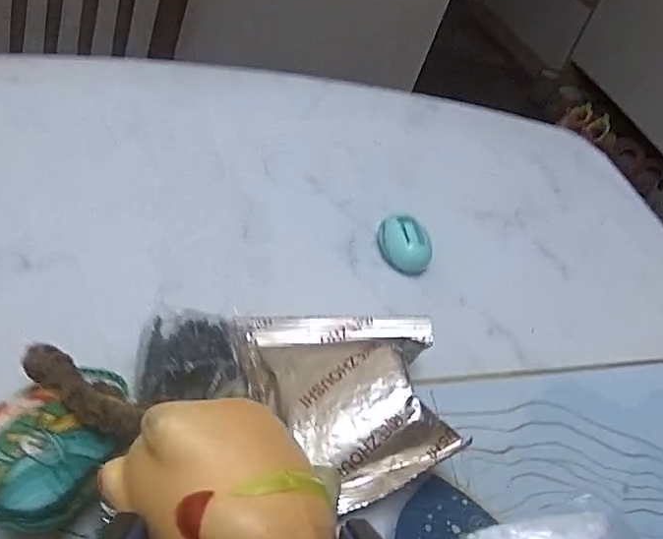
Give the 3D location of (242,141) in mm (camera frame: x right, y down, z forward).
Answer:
(-58, -87, 486)

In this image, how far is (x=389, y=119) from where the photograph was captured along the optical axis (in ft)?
1.876

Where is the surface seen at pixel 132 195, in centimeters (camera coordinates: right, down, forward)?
(-11.4, -4.4, 41.3)

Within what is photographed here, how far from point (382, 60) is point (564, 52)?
1529mm

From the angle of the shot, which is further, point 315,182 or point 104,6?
point 104,6

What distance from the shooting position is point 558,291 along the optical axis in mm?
481

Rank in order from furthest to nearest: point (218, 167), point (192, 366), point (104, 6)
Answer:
1. point (104, 6)
2. point (218, 167)
3. point (192, 366)

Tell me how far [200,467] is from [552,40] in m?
2.862

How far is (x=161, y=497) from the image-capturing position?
0.146 metres

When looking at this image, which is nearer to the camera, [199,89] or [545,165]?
[199,89]

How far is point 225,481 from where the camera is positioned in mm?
144

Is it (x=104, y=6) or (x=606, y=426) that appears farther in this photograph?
(x=104, y=6)

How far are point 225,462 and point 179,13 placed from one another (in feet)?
3.255

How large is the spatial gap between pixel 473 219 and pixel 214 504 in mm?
396

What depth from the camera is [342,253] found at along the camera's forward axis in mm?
433

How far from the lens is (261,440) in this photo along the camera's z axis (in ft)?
0.503

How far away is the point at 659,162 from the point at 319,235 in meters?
2.245

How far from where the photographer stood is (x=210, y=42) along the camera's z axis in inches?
49.34

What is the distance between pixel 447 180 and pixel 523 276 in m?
0.097

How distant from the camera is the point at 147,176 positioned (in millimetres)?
429

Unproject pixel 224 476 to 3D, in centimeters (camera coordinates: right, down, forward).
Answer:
(-2.2, 4.2, 14.4)

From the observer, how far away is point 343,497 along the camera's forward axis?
29.5cm

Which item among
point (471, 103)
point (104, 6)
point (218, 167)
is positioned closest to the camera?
point (218, 167)
